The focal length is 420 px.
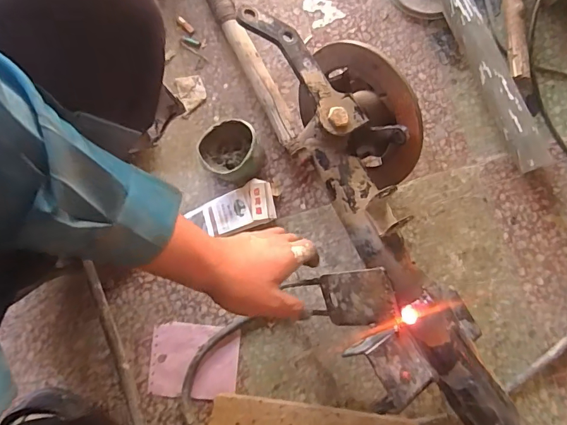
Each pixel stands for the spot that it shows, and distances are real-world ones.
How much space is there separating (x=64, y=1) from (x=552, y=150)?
634 mm

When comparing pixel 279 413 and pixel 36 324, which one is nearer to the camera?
pixel 279 413

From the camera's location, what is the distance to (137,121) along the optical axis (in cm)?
38.1

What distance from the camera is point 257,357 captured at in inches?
24.80

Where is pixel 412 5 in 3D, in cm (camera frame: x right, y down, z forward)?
(21.5, -34.6, 64.9)

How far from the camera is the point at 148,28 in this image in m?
0.347

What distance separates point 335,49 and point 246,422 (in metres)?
0.495

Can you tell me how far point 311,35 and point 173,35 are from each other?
23.4cm

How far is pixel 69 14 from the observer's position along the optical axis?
329 mm

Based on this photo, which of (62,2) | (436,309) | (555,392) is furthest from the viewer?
(555,392)

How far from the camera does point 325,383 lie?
0.612 metres

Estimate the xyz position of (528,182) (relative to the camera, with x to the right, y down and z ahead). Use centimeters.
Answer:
(37.1, -4.4, 59.0)

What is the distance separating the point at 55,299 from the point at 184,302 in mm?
196

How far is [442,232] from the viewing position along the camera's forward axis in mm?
603

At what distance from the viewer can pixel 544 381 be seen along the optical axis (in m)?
0.561

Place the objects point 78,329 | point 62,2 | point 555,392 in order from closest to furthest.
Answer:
point 62,2 → point 555,392 → point 78,329

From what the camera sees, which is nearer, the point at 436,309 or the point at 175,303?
the point at 436,309

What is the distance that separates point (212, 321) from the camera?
2.122 ft

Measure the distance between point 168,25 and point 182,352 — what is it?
20.70 inches

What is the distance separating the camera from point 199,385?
2.090 ft

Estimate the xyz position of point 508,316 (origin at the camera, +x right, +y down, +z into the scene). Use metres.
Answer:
(0.324, 0.150, 0.578)

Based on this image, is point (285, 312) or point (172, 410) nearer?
point (285, 312)

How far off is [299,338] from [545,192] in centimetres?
42.3
